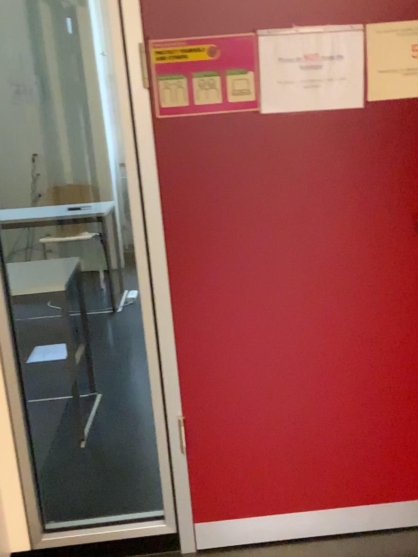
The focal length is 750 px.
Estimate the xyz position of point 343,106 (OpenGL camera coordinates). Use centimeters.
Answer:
(39, 50, -216)

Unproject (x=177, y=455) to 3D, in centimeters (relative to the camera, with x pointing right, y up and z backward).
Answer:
(-10, -56, -239)

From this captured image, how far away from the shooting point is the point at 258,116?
2157 millimetres

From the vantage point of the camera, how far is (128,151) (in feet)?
7.15

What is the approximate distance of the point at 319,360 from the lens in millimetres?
2343

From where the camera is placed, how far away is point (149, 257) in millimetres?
2243

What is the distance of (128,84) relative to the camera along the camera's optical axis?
2124 millimetres

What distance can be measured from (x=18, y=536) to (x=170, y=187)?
123 cm

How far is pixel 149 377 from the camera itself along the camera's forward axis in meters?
2.33

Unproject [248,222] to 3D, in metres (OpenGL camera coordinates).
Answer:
(0.12, 0.17, -2.23)

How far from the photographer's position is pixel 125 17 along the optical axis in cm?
207

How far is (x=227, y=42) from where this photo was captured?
6.90ft

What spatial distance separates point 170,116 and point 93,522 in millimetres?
1418

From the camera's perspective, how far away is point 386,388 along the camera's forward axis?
2379 millimetres

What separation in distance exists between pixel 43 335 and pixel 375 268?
1.79m

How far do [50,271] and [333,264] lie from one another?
167cm

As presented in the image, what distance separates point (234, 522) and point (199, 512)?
0.12 m
